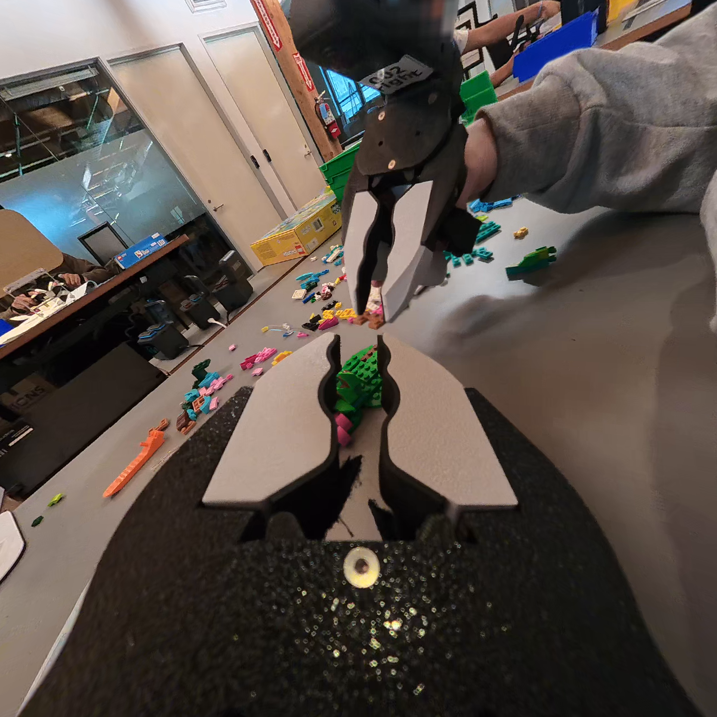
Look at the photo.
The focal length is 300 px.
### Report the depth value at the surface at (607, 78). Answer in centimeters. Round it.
21

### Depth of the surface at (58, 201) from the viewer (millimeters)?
2865

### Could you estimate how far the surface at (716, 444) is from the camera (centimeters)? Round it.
12

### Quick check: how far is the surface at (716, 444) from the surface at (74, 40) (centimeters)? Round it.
483

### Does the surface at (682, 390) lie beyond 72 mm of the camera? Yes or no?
Yes

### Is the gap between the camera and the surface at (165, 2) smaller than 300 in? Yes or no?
Yes

